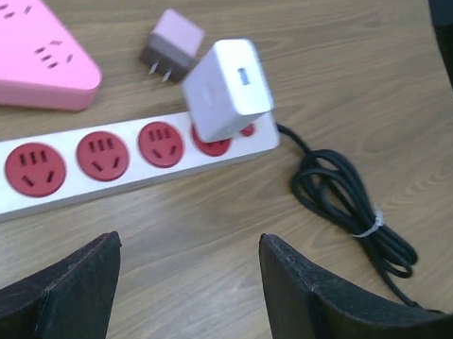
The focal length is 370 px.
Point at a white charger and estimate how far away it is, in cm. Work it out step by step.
Pixel: (227, 93)
Edges: (211, 48), (240, 130)
Apparent span = √((240 - 211)² + (130 - 48)²) = 87 px
Real span ≈ 5.9 cm
Depth = focal length · real span / apparent span = 370 · 5.9 / 87 = 25.1 cm
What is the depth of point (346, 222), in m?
0.362
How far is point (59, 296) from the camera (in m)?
0.091
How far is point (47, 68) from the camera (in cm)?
24.7
